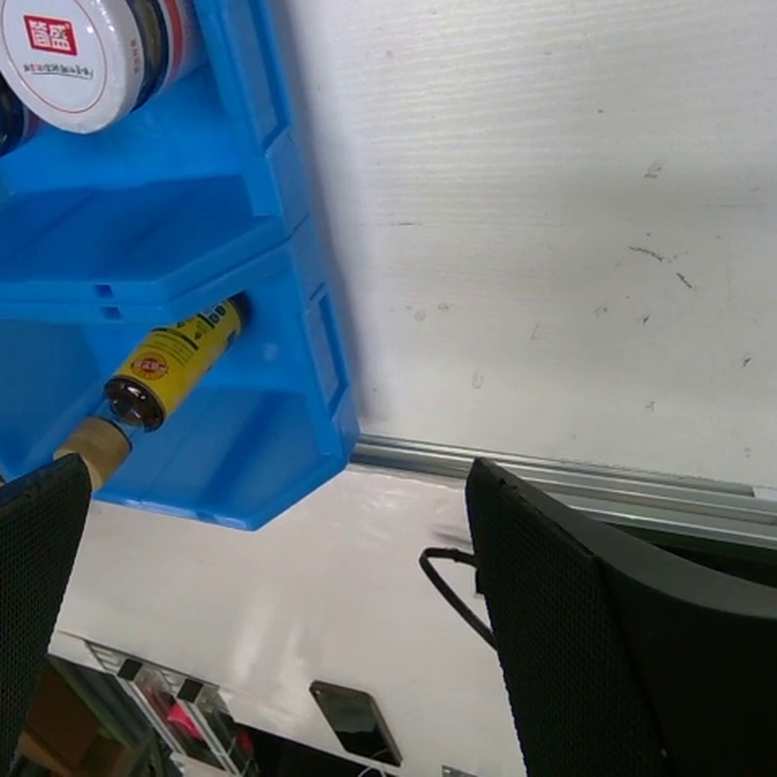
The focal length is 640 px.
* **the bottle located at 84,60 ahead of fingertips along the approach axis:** 15.4 centimetres
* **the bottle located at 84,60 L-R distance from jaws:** 7.3 centimetres to the left
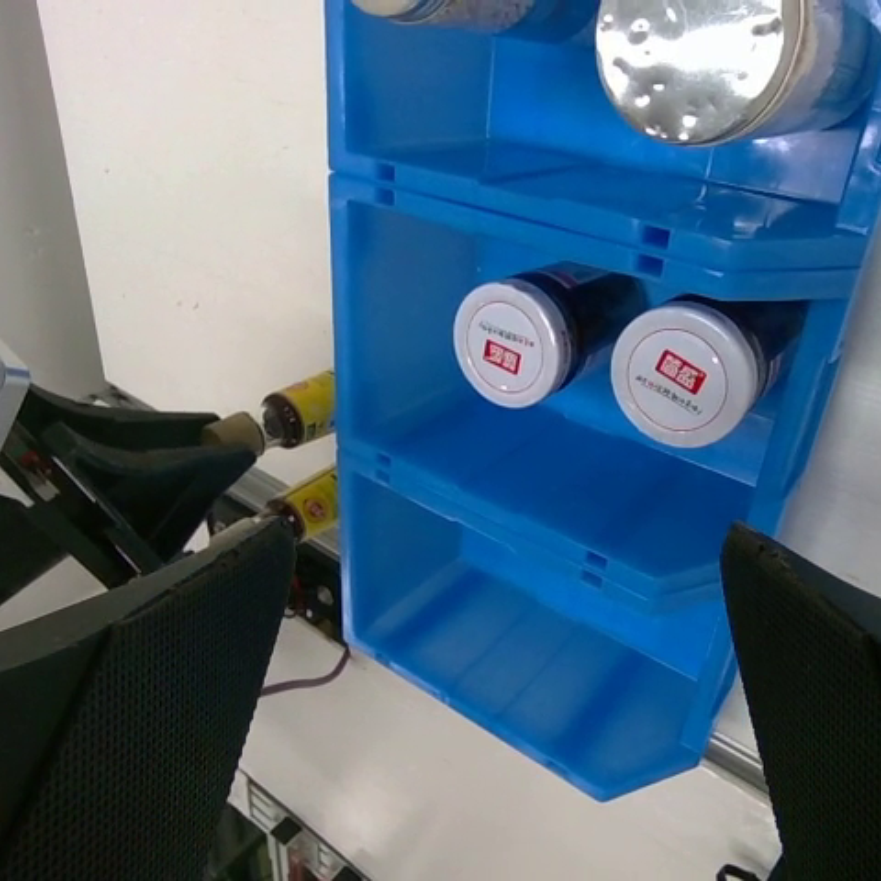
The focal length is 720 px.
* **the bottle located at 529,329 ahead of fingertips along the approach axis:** 16.8 centimetres
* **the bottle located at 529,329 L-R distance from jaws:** 0.2 centimetres to the right
